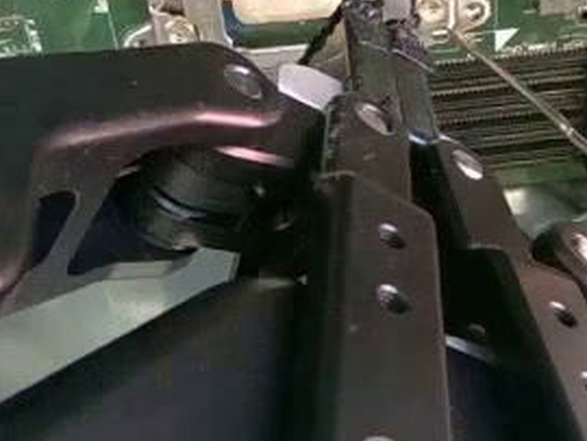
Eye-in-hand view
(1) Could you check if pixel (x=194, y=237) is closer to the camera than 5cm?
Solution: no
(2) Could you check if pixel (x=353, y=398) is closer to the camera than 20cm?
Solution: yes
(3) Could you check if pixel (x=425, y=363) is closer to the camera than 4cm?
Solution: no
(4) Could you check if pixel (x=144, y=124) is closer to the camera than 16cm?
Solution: yes
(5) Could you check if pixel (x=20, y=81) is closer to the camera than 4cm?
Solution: no
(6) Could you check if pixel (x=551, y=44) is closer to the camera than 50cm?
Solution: yes
